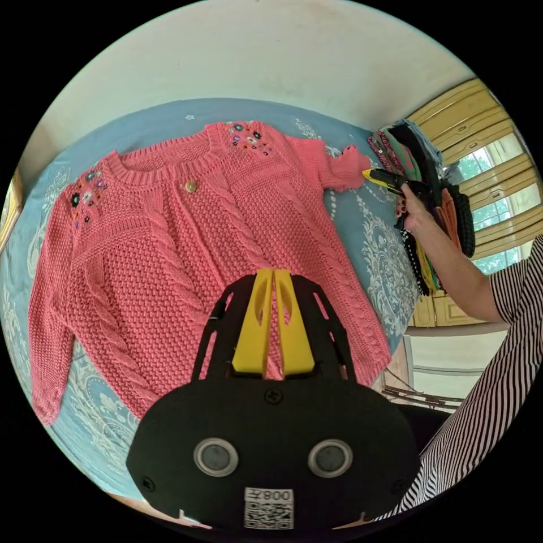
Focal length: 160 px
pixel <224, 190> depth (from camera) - 0.274 m
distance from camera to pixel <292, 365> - 0.064 m
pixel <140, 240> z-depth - 0.209 m
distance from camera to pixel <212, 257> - 0.245 m
